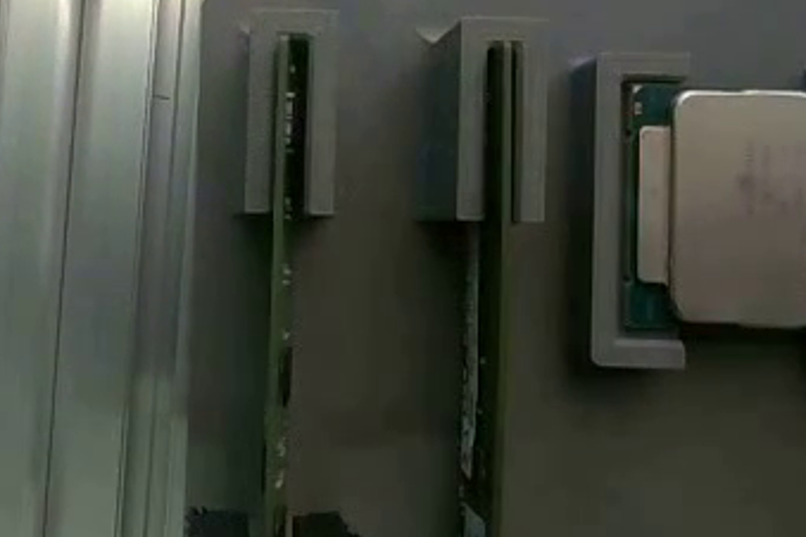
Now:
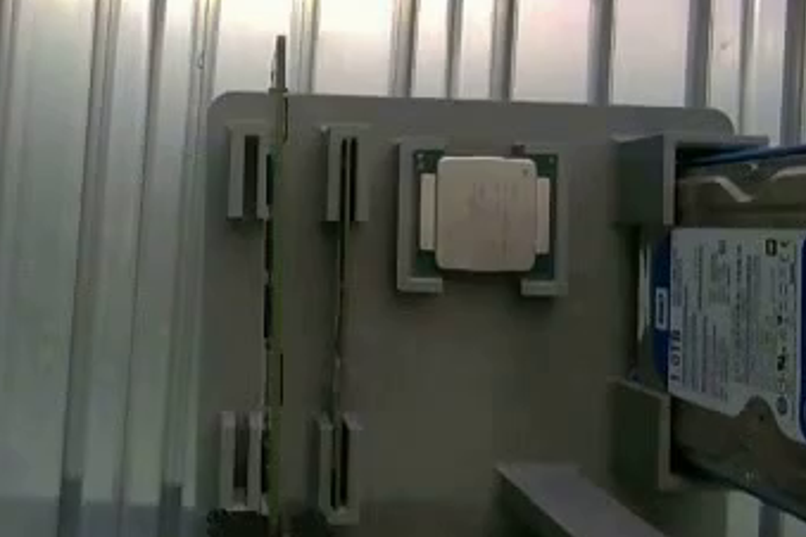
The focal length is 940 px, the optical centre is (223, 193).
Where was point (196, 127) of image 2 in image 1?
[175, 40]
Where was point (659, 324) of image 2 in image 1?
out of view
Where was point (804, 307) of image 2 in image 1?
out of view
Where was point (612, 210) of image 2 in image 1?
out of view
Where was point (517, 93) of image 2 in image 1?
out of view
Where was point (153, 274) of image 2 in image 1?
[91, 330]
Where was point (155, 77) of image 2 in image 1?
out of view
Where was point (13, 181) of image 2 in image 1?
out of view
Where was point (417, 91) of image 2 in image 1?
out of view
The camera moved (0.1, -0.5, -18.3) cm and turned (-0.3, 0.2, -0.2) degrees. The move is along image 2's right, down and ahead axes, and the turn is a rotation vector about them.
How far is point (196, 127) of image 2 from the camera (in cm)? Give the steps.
In image 1: (175, 40)
Lens distortion: small
With the camera's turn undone = (175, 40) rotated by (0.3, -0.2, 0.2) degrees = (172, 35)
Disparity in y = 35 - 127 = -92 px
Pixels from centre = 35 - 193 = -158 px
Depth = (focal length * move down - pixels from centre * move ahead) / disparity = (940 * (-0.5) - (-158) * (-18.3)) / (-92) = (-470 - 2891.4) / (-92) = -3361.4 / (-92) = 36.5 cm
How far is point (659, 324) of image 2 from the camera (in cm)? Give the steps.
In image 1: out of view, so can't triangulate
Depth ≈ 33.9 cm
